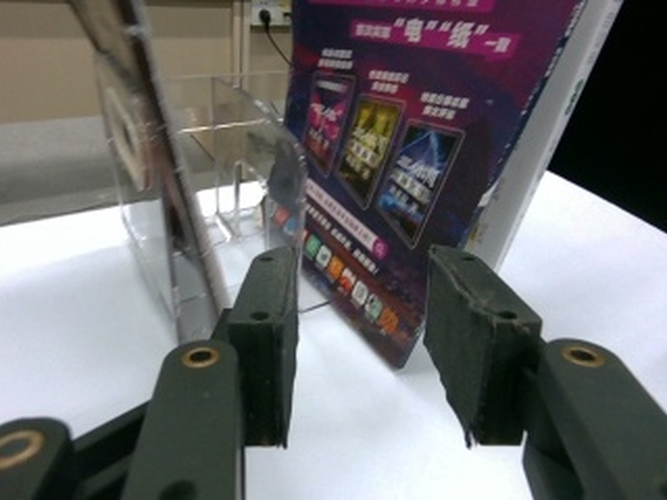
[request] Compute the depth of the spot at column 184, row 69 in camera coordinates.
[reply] 147.6 centimetres
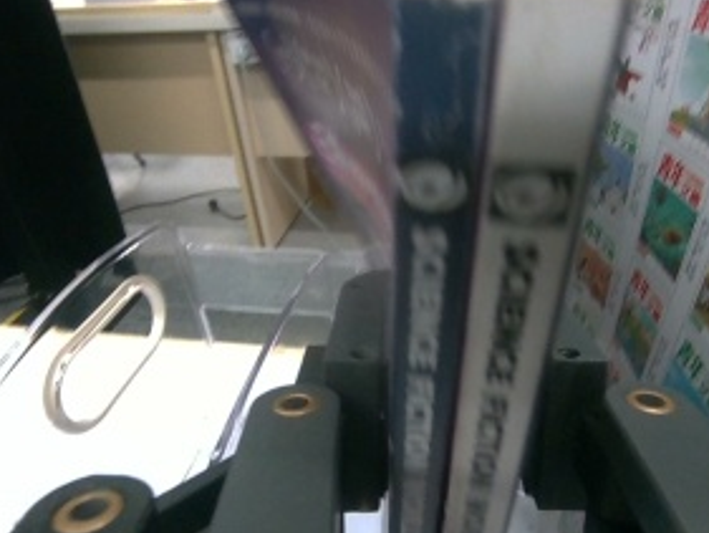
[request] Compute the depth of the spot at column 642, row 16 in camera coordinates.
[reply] 13.9 centimetres
